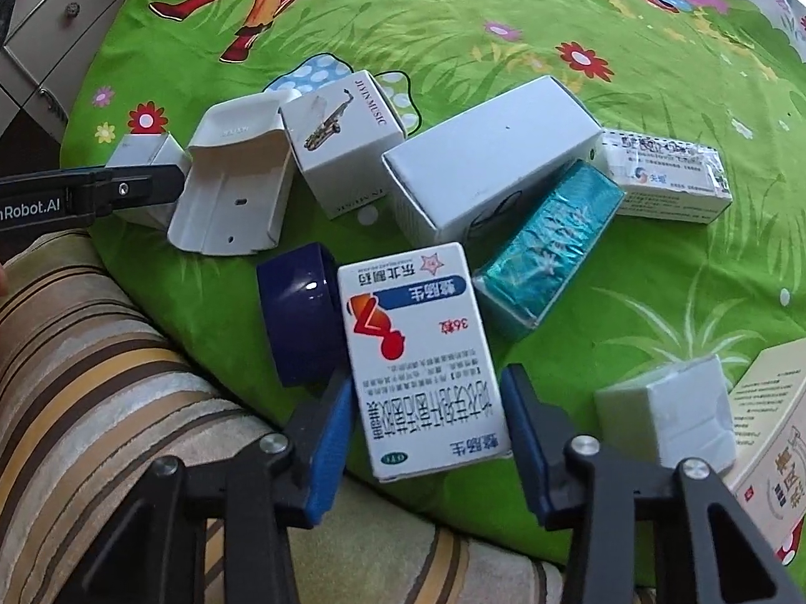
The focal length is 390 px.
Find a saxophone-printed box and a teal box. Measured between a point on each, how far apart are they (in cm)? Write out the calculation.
Saxophone-printed box: at (343, 138), depth ~ 13.2 cm
Teal box: at (543, 244), depth ~ 12.9 cm
Difference in the image plane ~ 8.1 cm
Depth difference = 13.2 - 12.9 = 0.3 cm
Straight-line distance = sqrt(difference in the image plane**2 + depth difference**2) = sqrt(8.1**2 + 0.3**2) = 8.1 cm
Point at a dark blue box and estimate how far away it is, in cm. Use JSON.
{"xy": [300, 314], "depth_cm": 12.9}
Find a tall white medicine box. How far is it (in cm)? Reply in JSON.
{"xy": [421, 357], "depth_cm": 10.9}
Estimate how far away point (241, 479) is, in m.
0.06
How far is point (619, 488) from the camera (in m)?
0.06
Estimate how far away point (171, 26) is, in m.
0.20
